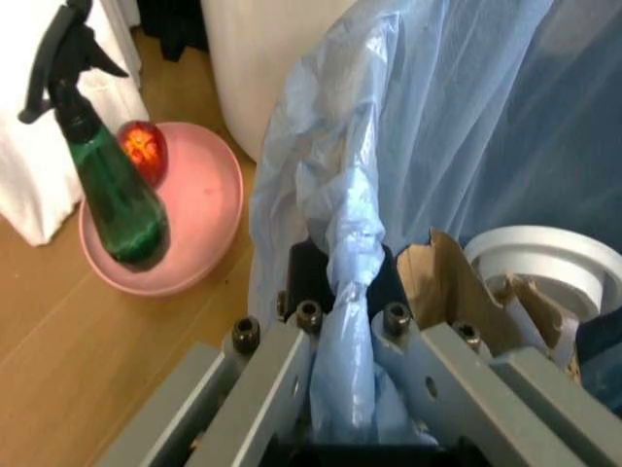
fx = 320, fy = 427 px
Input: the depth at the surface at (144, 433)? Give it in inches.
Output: 2.5 inches
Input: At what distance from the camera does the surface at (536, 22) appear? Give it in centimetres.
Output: 16.1 centimetres
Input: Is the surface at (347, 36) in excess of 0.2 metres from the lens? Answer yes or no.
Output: No
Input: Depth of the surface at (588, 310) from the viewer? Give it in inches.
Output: 7.3 inches
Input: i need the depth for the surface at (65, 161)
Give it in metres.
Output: 0.395 metres
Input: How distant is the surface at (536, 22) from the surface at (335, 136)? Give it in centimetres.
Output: 12.9 centimetres
